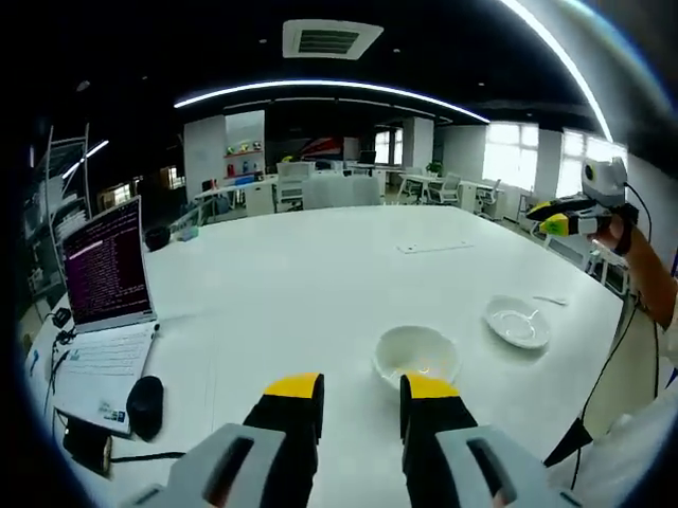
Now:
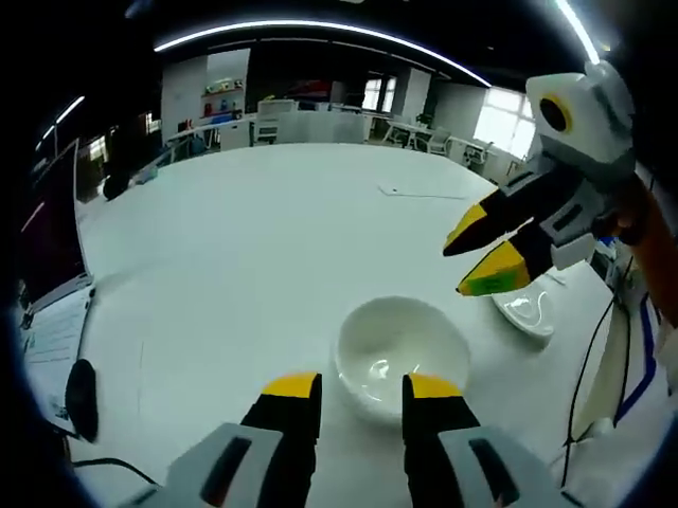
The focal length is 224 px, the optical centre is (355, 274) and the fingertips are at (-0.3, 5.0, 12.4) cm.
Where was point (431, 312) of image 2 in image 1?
[435, 334]
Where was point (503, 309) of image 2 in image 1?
[495, 328]
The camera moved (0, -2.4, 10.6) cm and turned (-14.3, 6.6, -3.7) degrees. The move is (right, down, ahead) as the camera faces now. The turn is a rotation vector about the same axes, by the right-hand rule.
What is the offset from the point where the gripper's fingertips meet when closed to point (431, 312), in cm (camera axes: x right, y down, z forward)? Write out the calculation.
Same point in image 1: (435, 334)
Lens distortion: too large to triangulate
Estimated depth ≈ 17.1 cm
Right of the camera ≈ 6.1 cm
Down from the camera ≈ 3.1 cm
From the fingertips = (right, down, depth) - fingertips = (6.1, 3.1, 17.1) - (-0.3, 5.0, 12.4) = (6.4, -1.9, 4.7) cm
Is that point where the fingertips would close? no
